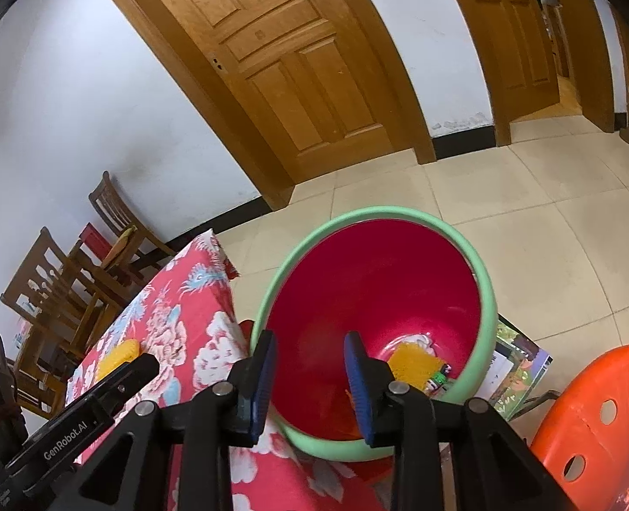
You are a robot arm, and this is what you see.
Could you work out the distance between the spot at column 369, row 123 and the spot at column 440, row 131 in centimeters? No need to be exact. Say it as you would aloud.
forty-one centimetres

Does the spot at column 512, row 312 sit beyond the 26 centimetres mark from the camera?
yes

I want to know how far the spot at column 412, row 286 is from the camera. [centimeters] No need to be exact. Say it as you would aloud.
thirty-four centimetres

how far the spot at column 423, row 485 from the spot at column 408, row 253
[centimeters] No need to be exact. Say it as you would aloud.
twenty-seven centimetres

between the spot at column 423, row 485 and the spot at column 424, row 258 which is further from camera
the spot at column 424, row 258

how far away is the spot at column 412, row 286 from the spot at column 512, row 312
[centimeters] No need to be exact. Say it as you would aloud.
fifty-one centimetres

